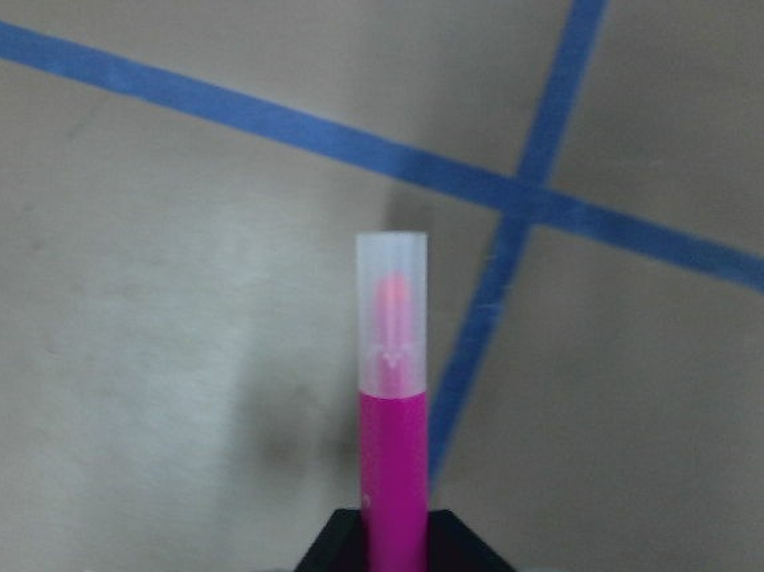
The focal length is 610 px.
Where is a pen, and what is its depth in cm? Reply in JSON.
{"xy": [391, 257], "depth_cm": 14.8}
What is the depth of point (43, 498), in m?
0.19
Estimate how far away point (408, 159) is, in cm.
18.1
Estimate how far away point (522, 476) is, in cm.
19.3
